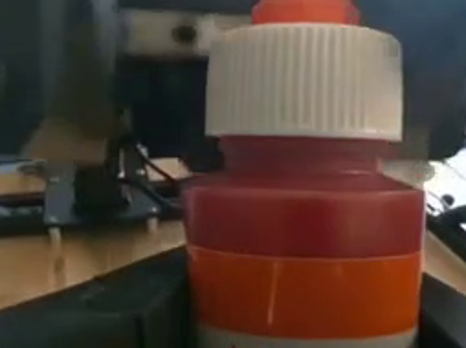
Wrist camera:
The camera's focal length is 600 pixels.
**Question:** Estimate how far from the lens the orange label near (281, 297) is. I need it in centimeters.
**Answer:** It's 7.2 cm away.

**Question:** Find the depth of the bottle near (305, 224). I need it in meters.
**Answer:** Roughly 0.070 m from the viewpoint.

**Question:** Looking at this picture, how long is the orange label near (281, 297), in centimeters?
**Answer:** I make the orange label near (281, 297) about 3.0 cm.

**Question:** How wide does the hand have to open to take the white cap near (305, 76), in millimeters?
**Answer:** I'd estimate 14 mm.

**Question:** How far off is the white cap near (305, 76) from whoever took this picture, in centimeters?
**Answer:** Close to 7.5 cm.

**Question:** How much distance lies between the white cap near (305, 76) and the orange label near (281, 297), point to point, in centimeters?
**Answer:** It comes to 2.8 cm.

